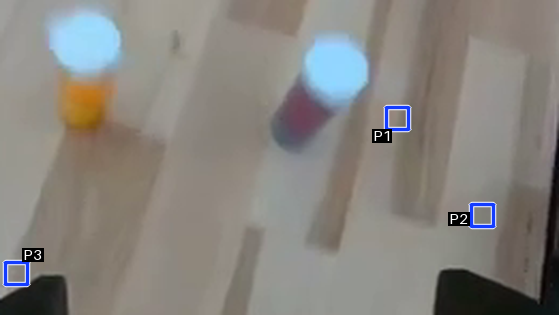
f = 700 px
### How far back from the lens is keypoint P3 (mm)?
272 mm

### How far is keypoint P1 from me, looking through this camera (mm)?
350 mm

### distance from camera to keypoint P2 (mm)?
344 mm

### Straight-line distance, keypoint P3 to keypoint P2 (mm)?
216 mm

